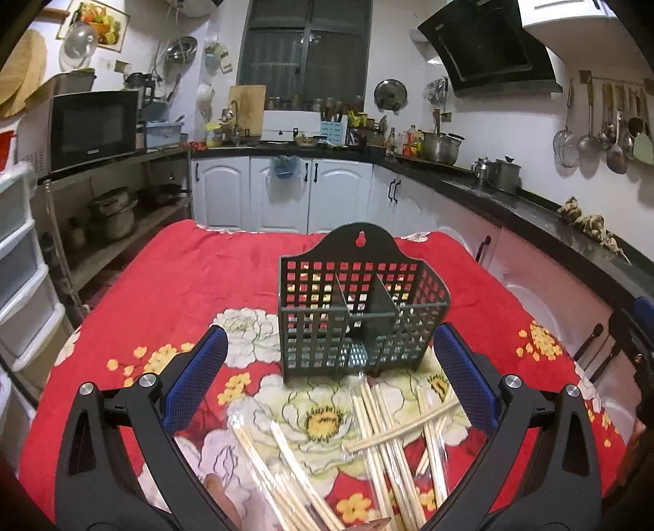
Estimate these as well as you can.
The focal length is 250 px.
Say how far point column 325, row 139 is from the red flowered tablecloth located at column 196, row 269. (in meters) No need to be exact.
approx 1.84 meters
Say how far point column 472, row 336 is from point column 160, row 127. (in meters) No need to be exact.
approx 1.62 meters
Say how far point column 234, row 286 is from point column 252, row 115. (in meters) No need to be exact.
approx 1.93 meters
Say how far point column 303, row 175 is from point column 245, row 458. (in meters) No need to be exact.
approx 1.60 meters
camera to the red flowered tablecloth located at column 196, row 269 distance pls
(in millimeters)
Roughly 433 millimeters.
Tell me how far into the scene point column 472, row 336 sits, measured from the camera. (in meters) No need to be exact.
0.33 meters or so.
